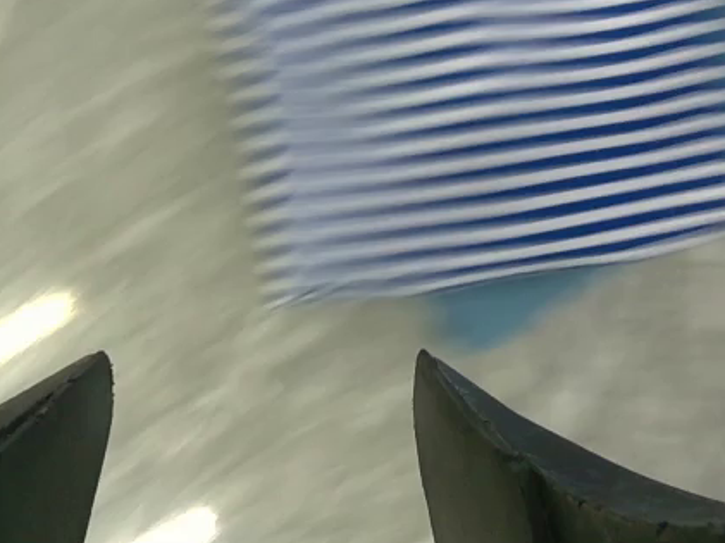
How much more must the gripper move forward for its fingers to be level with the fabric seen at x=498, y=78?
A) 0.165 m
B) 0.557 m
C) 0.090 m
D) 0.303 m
A
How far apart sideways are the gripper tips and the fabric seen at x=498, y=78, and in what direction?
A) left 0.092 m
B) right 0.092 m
B
